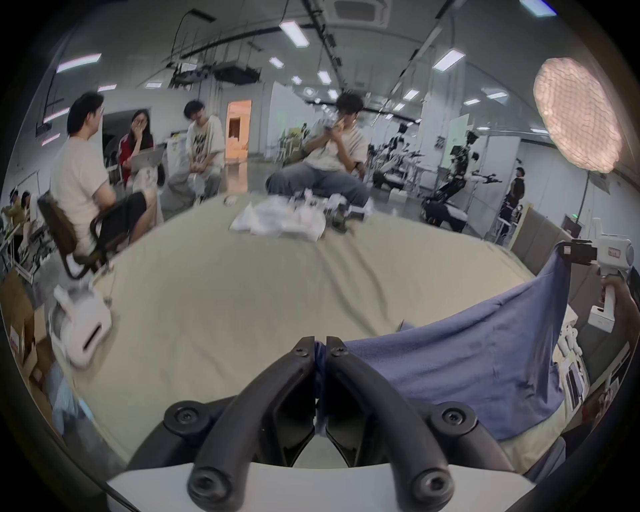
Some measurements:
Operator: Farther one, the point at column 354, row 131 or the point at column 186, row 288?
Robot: point at column 354, row 131
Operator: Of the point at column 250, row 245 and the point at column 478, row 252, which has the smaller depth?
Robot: point at column 250, row 245
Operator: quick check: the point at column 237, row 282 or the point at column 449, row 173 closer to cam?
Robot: point at column 237, row 282
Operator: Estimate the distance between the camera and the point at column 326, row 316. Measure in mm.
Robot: 379
